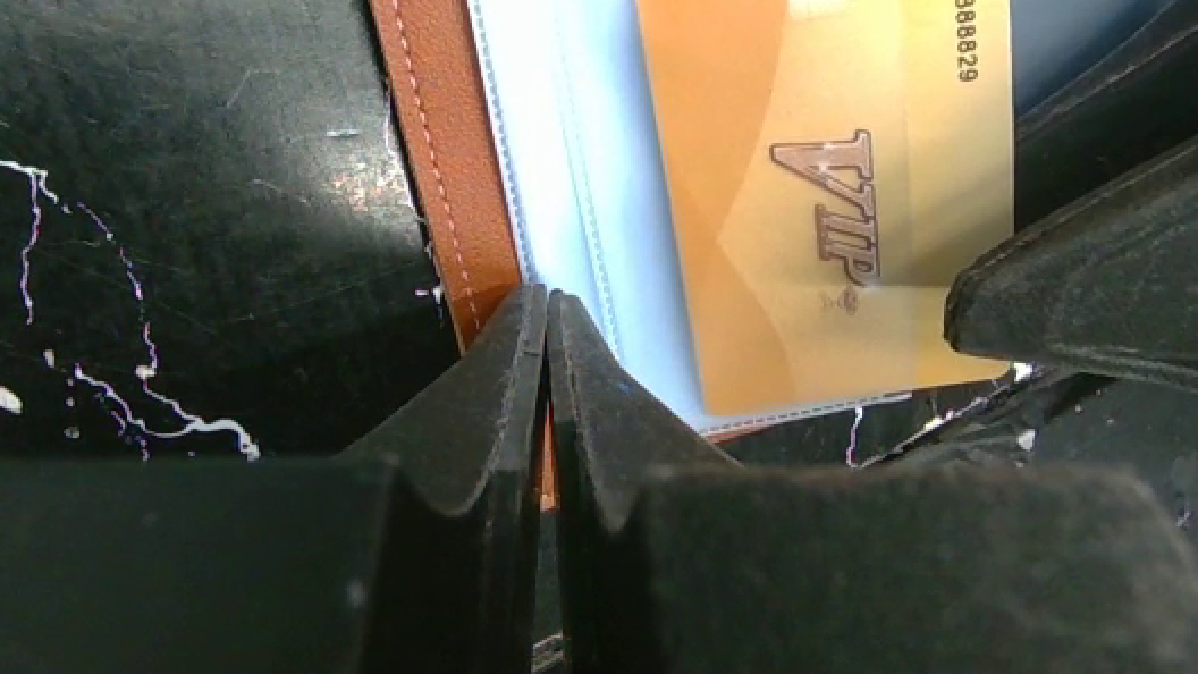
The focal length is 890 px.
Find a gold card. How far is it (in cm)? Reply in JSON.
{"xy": [827, 44], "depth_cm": 13.5}
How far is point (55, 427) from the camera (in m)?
0.122
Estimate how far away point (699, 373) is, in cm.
16.0
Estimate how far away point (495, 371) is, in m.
0.103
